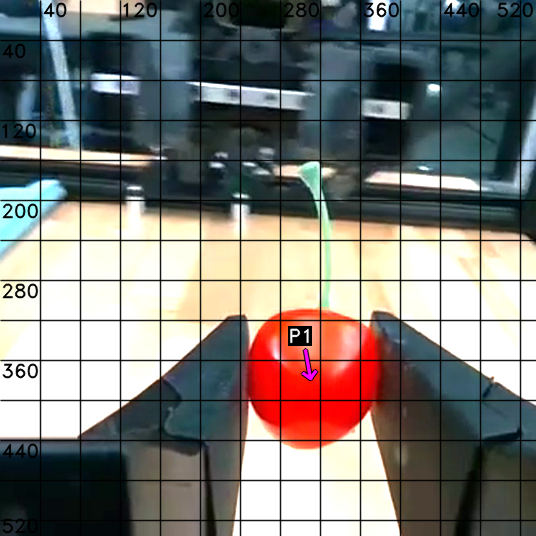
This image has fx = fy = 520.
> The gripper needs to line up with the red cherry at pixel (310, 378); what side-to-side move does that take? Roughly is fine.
2 millimetres left
